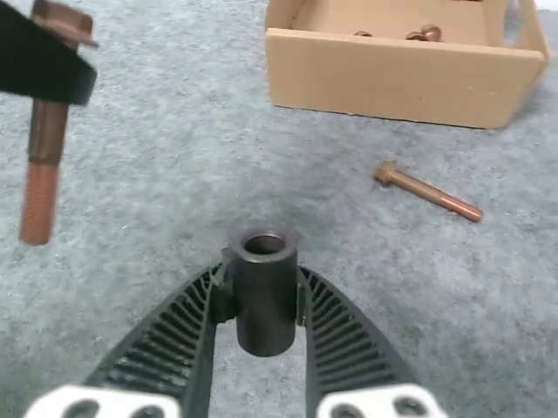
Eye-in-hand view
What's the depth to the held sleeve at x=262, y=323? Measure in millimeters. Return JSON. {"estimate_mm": 123}
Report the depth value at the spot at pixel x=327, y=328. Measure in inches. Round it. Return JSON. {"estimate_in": 4}
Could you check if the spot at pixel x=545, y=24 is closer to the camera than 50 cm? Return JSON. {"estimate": true}
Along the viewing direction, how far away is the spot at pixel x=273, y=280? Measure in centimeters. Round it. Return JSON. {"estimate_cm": 12}
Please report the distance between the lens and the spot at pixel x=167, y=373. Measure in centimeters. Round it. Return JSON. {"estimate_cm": 8}
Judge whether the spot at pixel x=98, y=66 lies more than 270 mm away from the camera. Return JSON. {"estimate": true}
